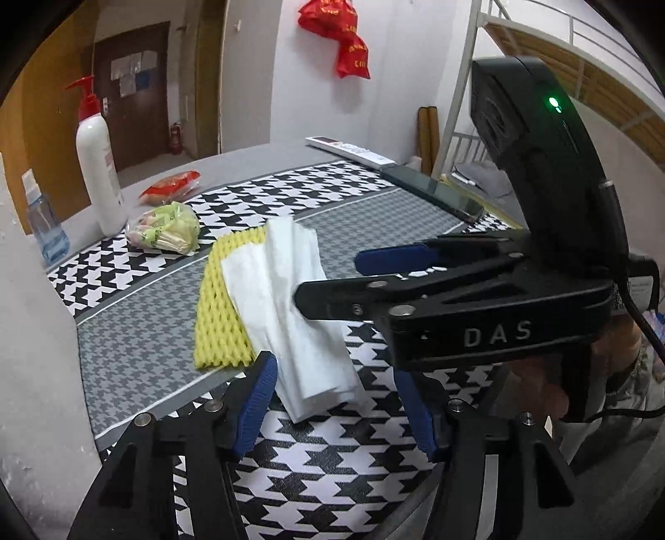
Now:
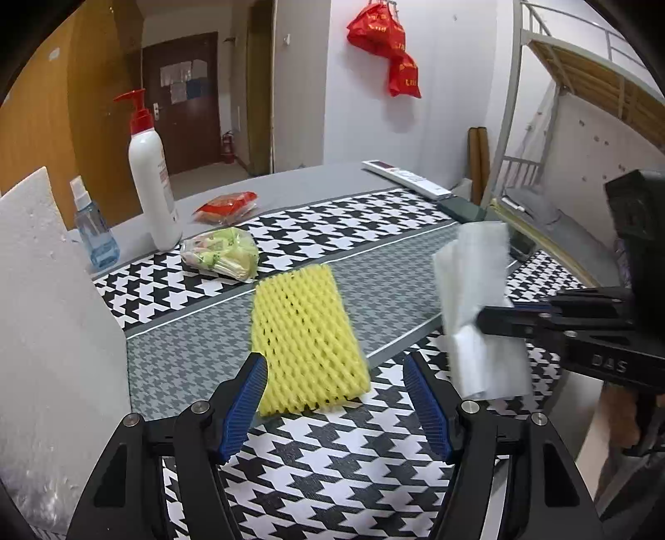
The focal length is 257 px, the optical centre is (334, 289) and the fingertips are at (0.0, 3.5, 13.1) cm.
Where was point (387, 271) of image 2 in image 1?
[328, 233]
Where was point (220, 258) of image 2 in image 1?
[162, 232]
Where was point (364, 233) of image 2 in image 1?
[305, 201]
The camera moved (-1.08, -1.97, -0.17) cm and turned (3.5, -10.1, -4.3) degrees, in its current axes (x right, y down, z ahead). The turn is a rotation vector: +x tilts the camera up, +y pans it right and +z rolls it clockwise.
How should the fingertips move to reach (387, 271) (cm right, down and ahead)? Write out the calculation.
Same point in image 1: (328, 233)
Lens distortion: small
Without the rotation = (328, 233) rotated by (-3.5, 10.1, 4.3) degrees = (377, 250)
Shift in y = 250 - 271 = -21 px
Pixels from centre = 250 - 289 = -39 px
Depth = (focal length * move down - pixels from centre * move ahead) / shift = (257 * (-1.97) - (-39) * (-0.17)) / (-21) = (-506.29 - 6.63) / (-21) = -512.92 / (-21) = 24.4 cm
Right of the camera = (x - centre x) * depth / focal length = (387 - 334) * 24.4 / 257 = 5.0 cm
Down from the camera = (y - centre y) * depth / focal length = (271 - 289) * 24.4 / 257 = -1.7 cm
From the fingertips = (right, down, depth) - fingertips = (5.0, -1.7, 24.4) - (0.0, 3.5, 13.1) = (5.0, -5.2, 11.3) cm
Between the fingers? no
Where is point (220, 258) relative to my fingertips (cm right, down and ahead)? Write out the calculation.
Same point in image 1: (162, 232)
Lens distortion: too large to triangulate
Depth by eye ≈ 21.7 cm
Right of the camera ≈ -10.4 cm
Down from the camera ≈ -2.8 cm
From the fingertips = (right, down, depth) - fingertips = (-10.4, -2.8, 21.7) - (0.0, 3.5, 13.1) = (-10.4, -6.3, 8.6) cm
Between the fingers? no
